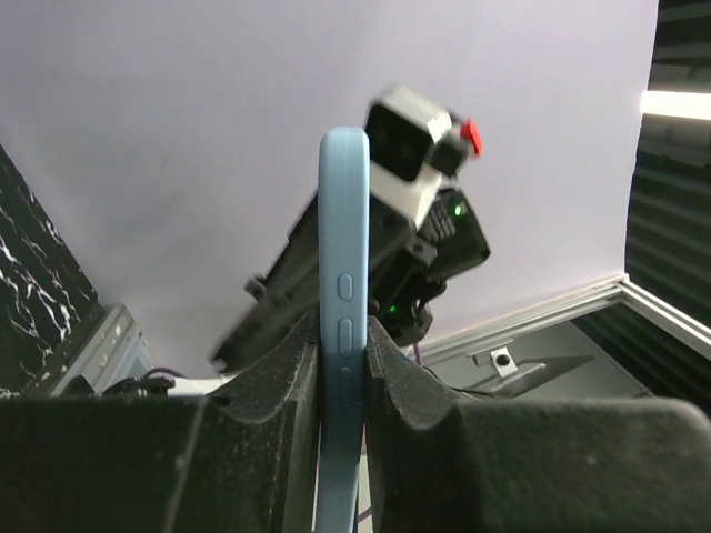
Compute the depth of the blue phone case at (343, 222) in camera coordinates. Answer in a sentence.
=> The distance from the camera to the blue phone case at (343, 222) is 10 cm.
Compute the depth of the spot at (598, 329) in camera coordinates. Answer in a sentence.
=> The distance from the camera to the spot at (598, 329) is 340 cm.
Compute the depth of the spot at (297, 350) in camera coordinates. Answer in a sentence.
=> The distance from the camera to the spot at (297, 350) is 11 cm.
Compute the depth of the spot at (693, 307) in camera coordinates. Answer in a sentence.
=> The distance from the camera to the spot at (693, 307) is 247 cm.
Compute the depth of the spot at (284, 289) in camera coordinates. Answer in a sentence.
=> The distance from the camera to the spot at (284, 289) is 21 cm.
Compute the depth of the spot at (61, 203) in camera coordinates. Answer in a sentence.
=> The distance from the camera to the spot at (61, 203) is 66 cm.
